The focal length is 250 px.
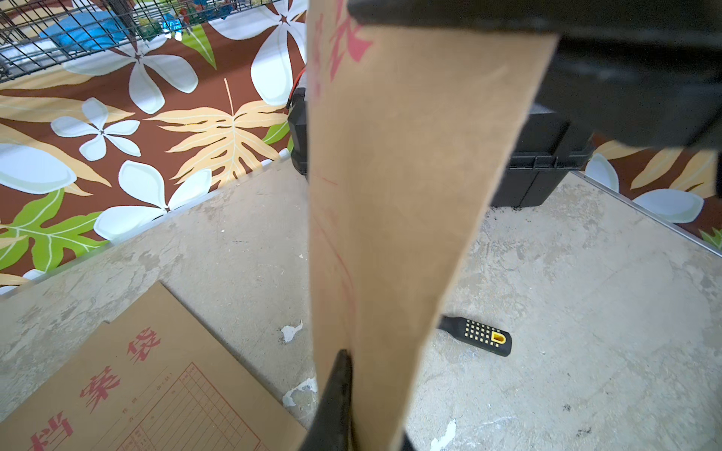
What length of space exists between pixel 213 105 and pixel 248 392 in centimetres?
44.3

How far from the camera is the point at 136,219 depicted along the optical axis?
0.508 meters

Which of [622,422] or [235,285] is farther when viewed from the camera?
[235,285]

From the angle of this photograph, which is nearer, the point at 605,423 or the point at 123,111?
the point at 605,423

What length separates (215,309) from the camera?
14.85 inches

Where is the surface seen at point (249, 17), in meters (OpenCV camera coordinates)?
(-0.180, -0.315, 0.415)

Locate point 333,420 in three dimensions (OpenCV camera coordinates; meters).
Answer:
(-0.006, 0.047, 0.063)

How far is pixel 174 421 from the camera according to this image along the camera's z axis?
29.5 centimetres

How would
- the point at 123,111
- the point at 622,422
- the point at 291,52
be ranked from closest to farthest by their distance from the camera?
the point at 622,422
the point at 123,111
the point at 291,52

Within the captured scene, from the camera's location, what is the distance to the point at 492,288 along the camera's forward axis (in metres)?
0.356

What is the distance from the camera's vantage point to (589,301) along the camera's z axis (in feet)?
1.099

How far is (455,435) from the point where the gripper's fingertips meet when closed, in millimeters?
261

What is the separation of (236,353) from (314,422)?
1.101 feet

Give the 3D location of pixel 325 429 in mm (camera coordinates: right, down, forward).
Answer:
(-8, 47, 61)

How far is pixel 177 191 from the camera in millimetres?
518

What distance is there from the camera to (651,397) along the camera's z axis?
273mm

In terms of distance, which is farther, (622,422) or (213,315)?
(213,315)

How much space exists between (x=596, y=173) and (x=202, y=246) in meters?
0.754

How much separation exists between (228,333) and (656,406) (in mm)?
510

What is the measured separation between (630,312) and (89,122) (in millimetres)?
801

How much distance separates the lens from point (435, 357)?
0.314 m

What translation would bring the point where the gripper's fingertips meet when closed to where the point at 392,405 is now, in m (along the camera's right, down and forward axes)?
(0.008, -0.007, -0.032)

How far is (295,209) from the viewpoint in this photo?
47.6cm

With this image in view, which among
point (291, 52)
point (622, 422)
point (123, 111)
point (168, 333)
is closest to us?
point (622, 422)

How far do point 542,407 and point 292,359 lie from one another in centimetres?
29.3

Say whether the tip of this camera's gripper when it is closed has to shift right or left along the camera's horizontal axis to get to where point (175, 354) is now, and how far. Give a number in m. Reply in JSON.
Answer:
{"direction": "left", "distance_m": 0.247}

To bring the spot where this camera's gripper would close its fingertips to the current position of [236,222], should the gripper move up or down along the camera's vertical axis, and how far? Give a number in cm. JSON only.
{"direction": "up", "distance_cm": 4.9}
